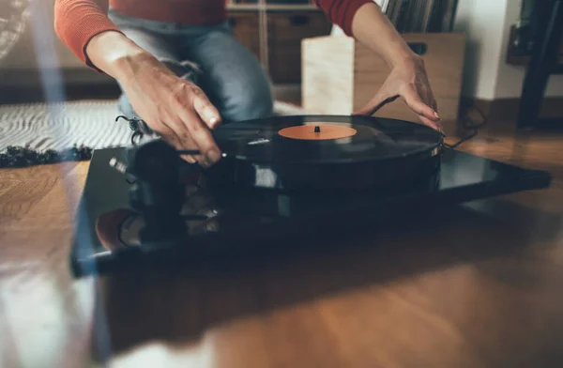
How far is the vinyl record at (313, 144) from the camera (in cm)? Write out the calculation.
Edges: (214, 138), (441, 138)
Real span ~ 29.2 cm
Apparent span = 441 - 214 = 227 px
Focal length ~ 420 px
Distance = focal length * real span / apparent span = 420 * 29.2 / 227 = 54.0 cm
